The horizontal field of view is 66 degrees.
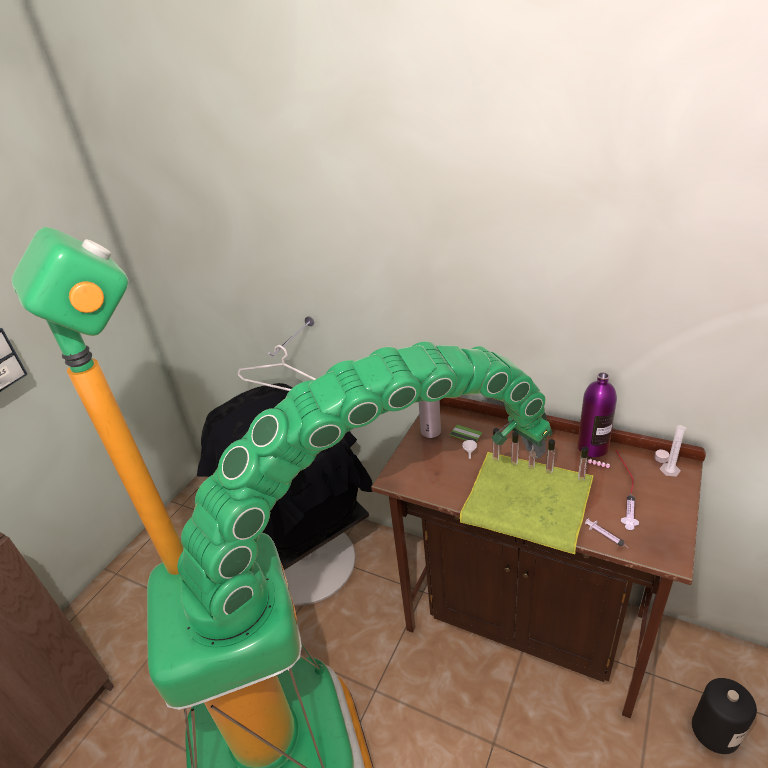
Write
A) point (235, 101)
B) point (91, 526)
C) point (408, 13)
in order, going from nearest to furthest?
1. point (408, 13)
2. point (235, 101)
3. point (91, 526)

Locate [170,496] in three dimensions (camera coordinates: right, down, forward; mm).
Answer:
(-987, 520, 2718)

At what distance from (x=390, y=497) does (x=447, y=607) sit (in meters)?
0.535

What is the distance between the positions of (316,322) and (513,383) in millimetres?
913

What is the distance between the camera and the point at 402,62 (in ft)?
4.528

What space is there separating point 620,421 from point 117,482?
1.945 meters

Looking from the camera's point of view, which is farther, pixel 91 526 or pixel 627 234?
pixel 91 526

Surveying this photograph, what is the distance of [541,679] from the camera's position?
1.904 m

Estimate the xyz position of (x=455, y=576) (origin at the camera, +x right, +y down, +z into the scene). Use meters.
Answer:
(0.223, 0.601, 1.837)

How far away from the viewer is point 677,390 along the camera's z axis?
60.75 inches

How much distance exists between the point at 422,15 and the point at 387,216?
487mm

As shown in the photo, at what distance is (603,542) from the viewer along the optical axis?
4.649 ft

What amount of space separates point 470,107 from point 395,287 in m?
0.552

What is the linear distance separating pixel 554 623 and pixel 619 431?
23.79 inches

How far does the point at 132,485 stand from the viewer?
1.150 meters

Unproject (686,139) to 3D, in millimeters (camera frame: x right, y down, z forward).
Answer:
(625, -505, 1216)

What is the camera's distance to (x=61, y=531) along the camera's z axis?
222.5cm

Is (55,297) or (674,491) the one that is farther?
(674,491)

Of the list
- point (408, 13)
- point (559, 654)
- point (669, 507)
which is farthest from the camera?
point (559, 654)

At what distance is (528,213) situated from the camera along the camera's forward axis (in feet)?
4.761

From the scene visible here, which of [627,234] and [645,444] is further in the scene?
[645,444]

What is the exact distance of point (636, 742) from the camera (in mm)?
1730

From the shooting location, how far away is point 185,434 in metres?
2.730
